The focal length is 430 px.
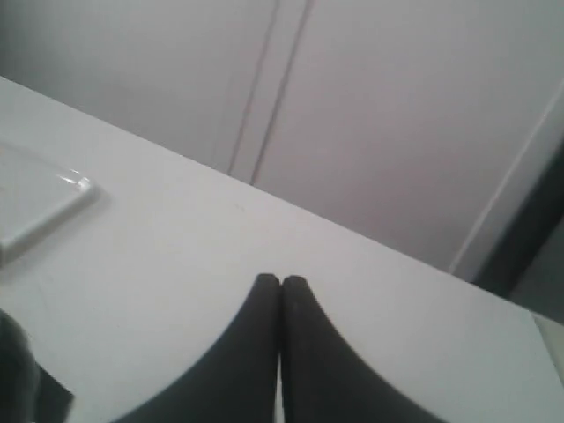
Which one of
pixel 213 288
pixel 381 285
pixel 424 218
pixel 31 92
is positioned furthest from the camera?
pixel 424 218

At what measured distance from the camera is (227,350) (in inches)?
3.10

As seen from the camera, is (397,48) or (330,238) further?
(397,48)

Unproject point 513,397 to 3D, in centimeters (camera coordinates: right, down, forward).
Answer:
(23.5, 20.7, 44.3)

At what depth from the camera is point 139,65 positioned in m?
0.93

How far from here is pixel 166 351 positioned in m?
0.36

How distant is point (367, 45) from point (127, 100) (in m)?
0.53

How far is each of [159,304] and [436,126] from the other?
0.62m

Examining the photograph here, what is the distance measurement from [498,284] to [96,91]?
3.227 ft

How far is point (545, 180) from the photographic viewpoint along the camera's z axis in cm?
82.5

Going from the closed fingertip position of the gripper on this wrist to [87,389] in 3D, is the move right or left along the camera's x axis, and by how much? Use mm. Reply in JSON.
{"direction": "left", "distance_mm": 136}

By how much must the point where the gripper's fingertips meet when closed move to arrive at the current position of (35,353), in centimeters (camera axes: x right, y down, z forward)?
(-17.9, 8.6, 20.1)

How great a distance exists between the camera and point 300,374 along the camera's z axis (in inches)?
2.83

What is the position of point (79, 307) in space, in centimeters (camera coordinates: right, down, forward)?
(-16.9, 9.6, 36.9)

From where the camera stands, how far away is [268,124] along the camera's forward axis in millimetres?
895

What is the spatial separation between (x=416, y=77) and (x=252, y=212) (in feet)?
1.37

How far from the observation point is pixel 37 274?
386mm

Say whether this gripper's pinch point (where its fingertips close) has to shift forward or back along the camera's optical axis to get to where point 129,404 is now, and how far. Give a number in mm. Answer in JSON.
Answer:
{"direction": "forward", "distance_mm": 191}

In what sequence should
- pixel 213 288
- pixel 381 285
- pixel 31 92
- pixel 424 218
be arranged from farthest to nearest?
pixel 424 218
pixel 31 92
pixel 381 285
pixel 213 288

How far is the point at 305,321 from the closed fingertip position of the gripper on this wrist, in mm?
31

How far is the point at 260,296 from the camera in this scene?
101 millimetres

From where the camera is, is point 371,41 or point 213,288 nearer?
point 213,288

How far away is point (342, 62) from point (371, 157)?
0.19 meters

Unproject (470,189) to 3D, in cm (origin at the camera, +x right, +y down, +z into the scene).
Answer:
(37.1, -0.6, 85.5)

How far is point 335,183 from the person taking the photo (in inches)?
35.99

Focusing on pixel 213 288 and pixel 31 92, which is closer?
pixel 213 288

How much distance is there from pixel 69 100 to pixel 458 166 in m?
0.87
